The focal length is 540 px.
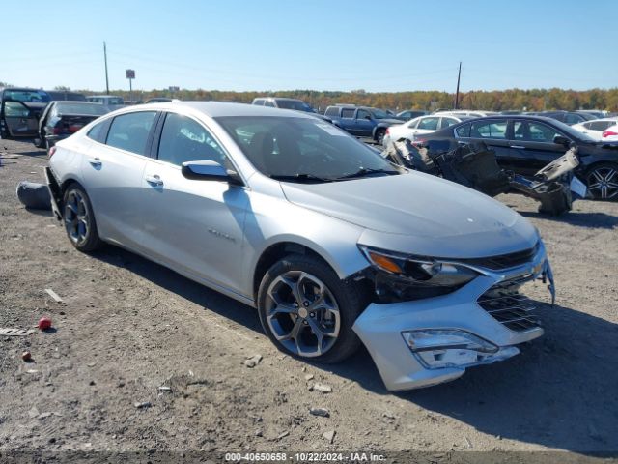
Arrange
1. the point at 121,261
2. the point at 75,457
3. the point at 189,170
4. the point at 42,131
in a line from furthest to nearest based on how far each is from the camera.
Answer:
1. the point at 42,131
2. the point at 121,261
3. the point at 189,170
4. the point at 75,457

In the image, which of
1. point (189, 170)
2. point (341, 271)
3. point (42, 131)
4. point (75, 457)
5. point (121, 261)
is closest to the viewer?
point (75, 457)

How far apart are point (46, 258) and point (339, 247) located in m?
3.71

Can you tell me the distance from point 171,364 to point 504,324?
6.88 feet

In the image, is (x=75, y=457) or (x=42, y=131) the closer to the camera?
(x=75, y=457)

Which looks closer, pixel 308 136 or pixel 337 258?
pixel 337 258

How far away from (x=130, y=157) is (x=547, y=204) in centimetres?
642

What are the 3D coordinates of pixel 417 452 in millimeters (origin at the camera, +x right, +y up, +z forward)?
(550, -1116, 2730)

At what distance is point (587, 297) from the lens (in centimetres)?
493

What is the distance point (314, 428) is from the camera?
2.90m

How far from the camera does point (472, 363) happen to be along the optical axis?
3068 millimetres

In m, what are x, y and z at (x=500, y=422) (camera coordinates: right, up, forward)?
(1.06, -1.06, 2.99)

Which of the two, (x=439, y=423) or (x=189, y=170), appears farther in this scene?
(x=189, y=170)

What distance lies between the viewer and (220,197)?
395cm

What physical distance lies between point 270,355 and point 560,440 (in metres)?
1.81

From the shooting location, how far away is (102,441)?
274cm

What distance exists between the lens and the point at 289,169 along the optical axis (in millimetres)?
4027

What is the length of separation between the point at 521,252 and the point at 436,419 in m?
1.17

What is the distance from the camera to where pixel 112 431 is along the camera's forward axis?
2.82 m

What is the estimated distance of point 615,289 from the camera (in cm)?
518

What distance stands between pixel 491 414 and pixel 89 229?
13.6ft

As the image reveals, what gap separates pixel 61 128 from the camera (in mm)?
13375

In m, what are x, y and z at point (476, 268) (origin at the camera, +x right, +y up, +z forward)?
(0.97, -0.21, 3.13)
